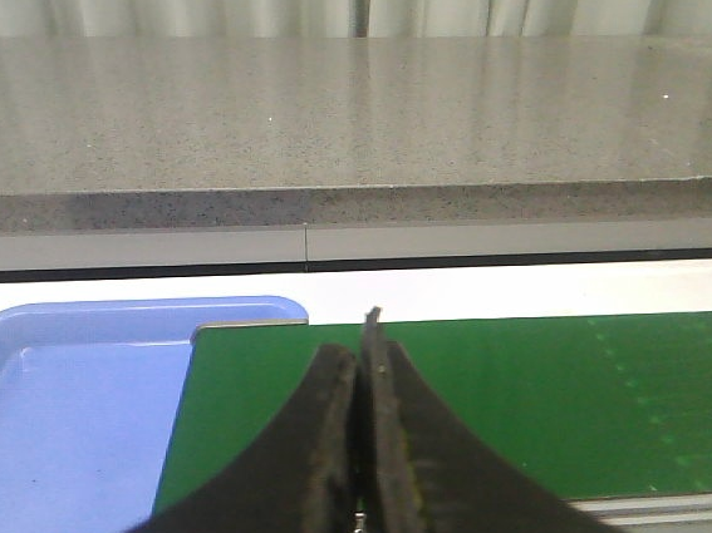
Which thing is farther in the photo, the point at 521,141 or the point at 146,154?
the point at 521,141

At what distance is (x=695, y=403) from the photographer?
36.8cm

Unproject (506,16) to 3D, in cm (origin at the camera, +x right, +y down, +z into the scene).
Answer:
(28.2, -46.8, 113.9)

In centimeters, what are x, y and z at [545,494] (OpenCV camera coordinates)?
(2.1, 2.5, 6.8)

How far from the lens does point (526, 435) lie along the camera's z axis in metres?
0.35

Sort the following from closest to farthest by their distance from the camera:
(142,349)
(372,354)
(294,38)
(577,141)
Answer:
(372,354) → (142,349) → (577,141) → (294,38)

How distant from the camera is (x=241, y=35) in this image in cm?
114.0

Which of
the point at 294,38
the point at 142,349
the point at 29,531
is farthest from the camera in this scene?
the point at 294,38

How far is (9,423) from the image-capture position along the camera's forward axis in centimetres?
44.6

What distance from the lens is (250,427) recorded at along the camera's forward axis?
0.36 m

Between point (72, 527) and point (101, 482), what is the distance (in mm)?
32

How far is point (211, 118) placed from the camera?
72.3cm

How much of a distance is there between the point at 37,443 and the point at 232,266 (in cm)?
24.0

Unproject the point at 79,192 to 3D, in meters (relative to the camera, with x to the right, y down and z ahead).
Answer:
(-0.247, -0.066, 0.552)

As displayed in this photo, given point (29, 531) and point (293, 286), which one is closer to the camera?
point (29, 531)

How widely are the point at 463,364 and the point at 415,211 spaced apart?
0.713 ft

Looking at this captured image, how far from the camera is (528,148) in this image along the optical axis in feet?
2.12

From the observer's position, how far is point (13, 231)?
0.57 metres

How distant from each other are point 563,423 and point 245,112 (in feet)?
1.78

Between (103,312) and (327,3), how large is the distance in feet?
2.67

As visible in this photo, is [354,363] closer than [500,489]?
No

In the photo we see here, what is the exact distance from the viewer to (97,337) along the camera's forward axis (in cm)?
51.6

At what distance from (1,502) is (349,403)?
382mm
